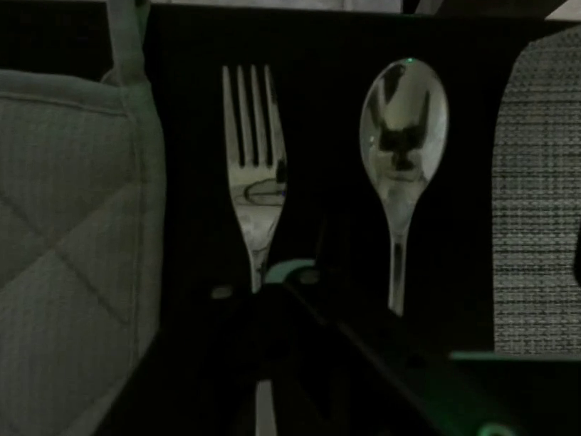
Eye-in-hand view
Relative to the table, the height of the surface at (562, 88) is 0 cm.
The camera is 20 cm above the table.
